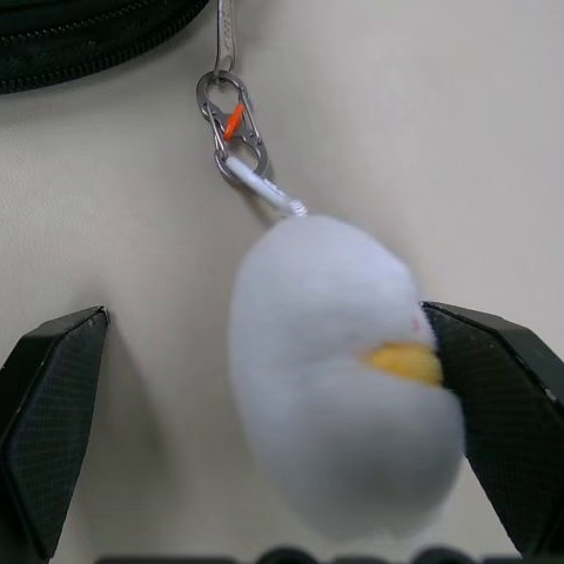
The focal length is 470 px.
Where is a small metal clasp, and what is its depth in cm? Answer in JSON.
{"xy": [248, 134], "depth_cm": 11.7}
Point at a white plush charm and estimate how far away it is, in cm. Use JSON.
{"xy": [355, 428], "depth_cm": 7.3}
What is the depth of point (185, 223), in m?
0.112
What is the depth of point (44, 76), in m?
0.103
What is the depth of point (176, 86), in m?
0.116
